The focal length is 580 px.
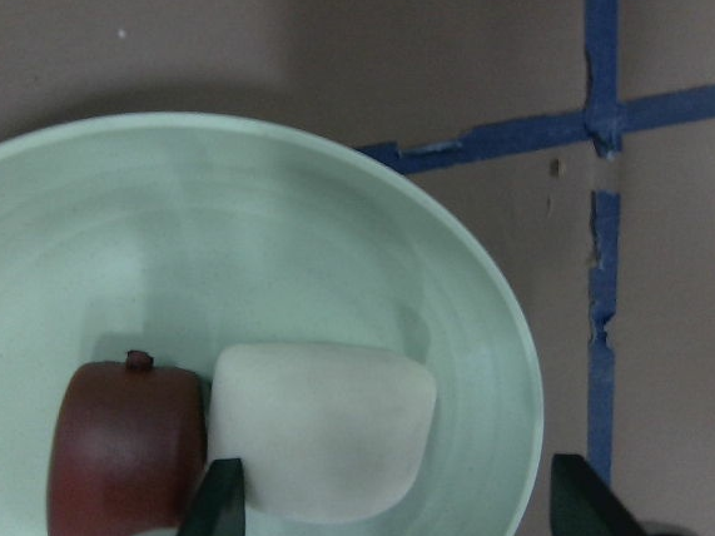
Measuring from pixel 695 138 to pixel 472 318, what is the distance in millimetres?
91

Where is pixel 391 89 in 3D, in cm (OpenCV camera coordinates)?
(0.9, -4.9, 15.9)

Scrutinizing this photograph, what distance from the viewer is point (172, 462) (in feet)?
0.462

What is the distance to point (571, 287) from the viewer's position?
0.191 meters

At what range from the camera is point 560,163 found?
175 mm

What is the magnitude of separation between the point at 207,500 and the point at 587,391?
5.52 inches

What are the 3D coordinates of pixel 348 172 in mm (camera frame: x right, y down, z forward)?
(-2, -23, 140)

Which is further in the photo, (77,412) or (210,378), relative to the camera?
(210,378)

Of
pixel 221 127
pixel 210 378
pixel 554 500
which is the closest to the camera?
pixel 221 127

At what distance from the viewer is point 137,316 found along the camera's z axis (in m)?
0.162

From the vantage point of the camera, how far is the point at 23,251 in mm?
147

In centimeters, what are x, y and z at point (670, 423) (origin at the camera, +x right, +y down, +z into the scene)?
(11.8, 5.9, 21.9)

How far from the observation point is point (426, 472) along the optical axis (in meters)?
0.193

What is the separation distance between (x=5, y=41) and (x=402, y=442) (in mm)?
145

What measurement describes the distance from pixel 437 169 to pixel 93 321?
106 millimetres

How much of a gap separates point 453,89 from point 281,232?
0.062 metres

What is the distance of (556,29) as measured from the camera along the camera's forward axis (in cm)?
16.1

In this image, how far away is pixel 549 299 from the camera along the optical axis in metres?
0.191

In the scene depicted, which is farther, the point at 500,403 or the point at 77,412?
the point at 500,403

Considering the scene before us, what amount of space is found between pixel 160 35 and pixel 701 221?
0.568 ft

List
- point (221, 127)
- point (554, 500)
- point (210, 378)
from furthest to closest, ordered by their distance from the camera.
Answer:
point (210, 378), point (554, 500), point (221, 127)

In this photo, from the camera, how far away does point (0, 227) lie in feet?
0.460

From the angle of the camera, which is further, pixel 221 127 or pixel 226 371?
pixel 226 371
